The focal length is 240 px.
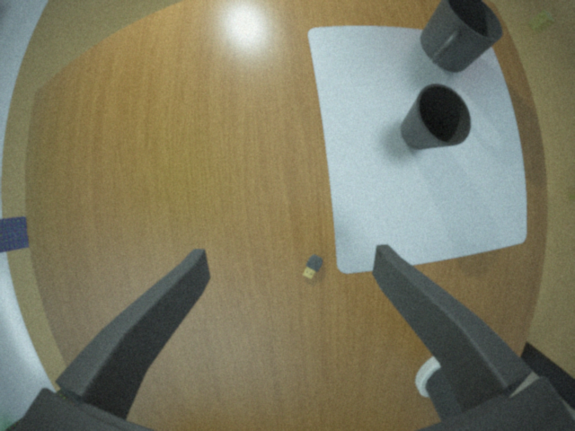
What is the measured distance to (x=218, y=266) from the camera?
0.31 m

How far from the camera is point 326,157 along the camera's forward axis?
284mm

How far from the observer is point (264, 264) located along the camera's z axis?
30.2cm

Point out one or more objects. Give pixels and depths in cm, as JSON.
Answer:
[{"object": "plug", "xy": [313, 266], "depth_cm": 28.6}, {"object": "cup", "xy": [437, 118], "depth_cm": 23.8}, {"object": "mug", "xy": [467, 37], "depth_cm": 16.9}]

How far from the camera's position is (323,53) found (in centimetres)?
27.2

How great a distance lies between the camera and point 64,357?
15.76 inches

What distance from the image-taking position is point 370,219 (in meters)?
0.28

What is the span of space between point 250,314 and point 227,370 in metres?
0.12

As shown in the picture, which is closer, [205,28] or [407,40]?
[407,40]

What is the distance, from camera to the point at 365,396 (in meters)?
0.30

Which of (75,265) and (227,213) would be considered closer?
(227,213)

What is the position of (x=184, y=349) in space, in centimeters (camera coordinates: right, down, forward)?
(-17.0, 22.1, 33.0)

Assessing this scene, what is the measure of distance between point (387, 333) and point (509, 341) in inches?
11.02

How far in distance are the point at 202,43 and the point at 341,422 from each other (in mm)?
675

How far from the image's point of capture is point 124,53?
307 mm

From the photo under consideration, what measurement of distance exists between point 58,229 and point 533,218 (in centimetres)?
90.4

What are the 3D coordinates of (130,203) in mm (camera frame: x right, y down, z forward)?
(-244, -19, 321)
